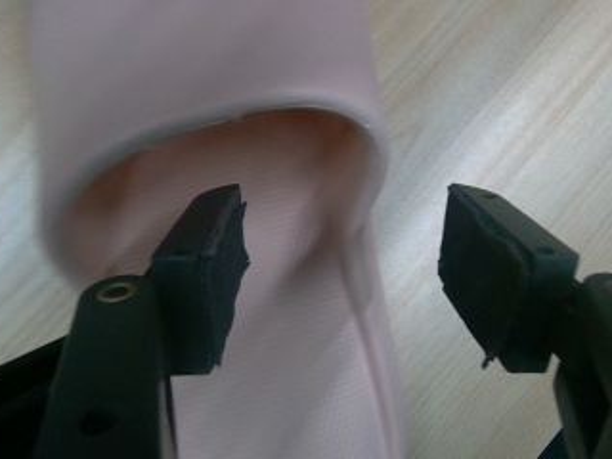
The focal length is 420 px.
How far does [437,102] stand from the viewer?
0.160 meters

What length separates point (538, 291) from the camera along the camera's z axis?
0.074 meters

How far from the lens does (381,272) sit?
0.158 meters

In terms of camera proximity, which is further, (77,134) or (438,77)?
(438,77)

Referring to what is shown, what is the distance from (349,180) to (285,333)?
62 mm

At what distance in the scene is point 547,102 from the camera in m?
0.164

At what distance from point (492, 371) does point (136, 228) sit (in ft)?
0.478

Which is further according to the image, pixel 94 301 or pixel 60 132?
pixel 60 132

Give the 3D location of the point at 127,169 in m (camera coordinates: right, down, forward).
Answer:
(-0.064, -0.021, 0.149)

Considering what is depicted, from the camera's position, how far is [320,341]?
0.156 m

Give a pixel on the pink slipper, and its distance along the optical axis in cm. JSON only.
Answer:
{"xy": [293, 316], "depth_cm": 15.6}

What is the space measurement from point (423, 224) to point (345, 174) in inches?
1.42

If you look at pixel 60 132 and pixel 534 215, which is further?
pixel 534 215

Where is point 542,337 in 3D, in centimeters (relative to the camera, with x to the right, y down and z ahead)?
(4.5, 2.1, 7.8)

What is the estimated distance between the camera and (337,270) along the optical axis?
0.515ft

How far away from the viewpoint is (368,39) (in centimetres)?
15.8

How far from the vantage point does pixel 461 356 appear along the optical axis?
160 mm

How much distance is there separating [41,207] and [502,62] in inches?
7.18
